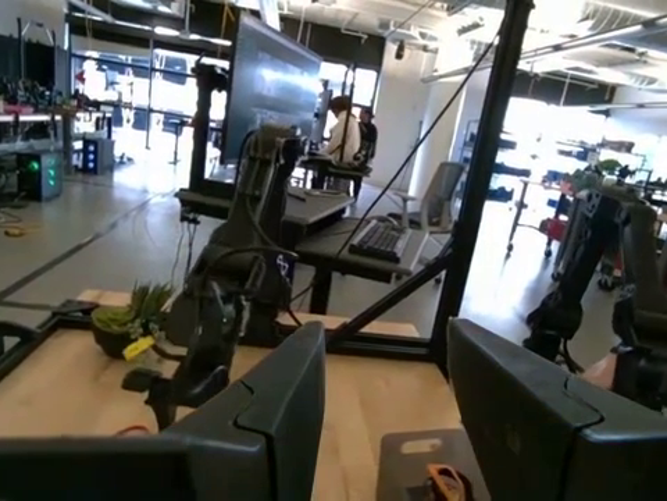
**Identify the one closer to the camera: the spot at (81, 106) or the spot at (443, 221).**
The spot at (443, 221)

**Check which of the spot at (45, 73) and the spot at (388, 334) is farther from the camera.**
The spot at (45, 73)

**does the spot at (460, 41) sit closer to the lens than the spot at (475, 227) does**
Nope

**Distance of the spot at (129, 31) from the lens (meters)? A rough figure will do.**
Roughly 5.1 meters

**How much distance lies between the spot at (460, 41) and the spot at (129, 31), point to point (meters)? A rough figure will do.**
Roughly 3.8 meters

